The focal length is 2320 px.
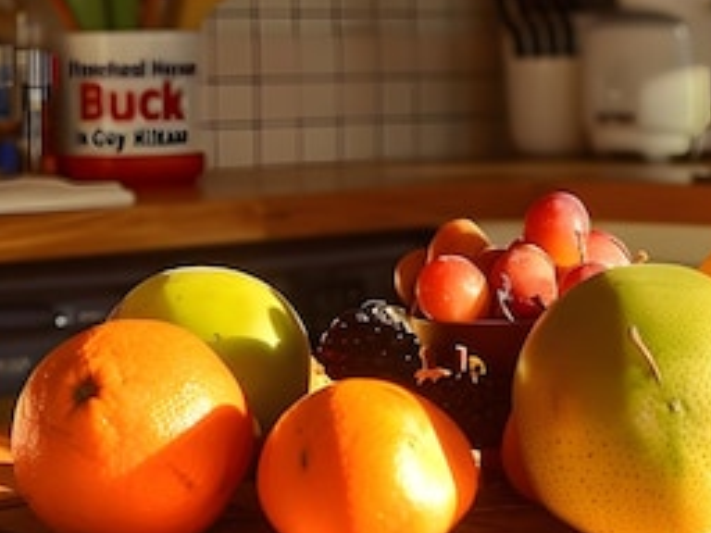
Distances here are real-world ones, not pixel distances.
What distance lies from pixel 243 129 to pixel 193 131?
40cm

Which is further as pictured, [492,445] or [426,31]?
[426,31]

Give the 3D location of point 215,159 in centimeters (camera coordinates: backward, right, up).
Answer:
(-365, -22, 17)

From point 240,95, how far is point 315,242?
70 centimetres

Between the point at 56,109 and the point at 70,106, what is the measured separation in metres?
0.05

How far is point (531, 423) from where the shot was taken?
3.17ft

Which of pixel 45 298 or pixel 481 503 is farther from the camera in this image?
pixel 45 298

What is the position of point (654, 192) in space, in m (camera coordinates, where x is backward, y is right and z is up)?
(-2.98, 0.39, 0.09)

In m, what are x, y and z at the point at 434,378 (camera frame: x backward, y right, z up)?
(-1.08, 0.04, -0.05)

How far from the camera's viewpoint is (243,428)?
0.99m

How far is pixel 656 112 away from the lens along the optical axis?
3.43 m

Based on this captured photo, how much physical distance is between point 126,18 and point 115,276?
0.58 metres

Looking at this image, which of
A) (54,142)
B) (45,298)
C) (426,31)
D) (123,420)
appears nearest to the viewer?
(123,420)

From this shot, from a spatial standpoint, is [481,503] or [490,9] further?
[490,9]

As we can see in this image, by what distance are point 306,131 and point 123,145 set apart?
0.57m

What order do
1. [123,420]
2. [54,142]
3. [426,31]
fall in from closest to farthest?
[123,420], [54,142], [426,31]

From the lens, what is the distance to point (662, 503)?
933 mm

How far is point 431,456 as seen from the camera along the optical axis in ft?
3.08

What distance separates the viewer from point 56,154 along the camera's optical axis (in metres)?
3.32

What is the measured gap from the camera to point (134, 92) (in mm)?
3230

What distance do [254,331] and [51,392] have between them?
0.17 meters

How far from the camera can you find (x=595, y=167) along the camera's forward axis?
10.7ft

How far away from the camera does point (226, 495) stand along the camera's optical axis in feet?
3.27
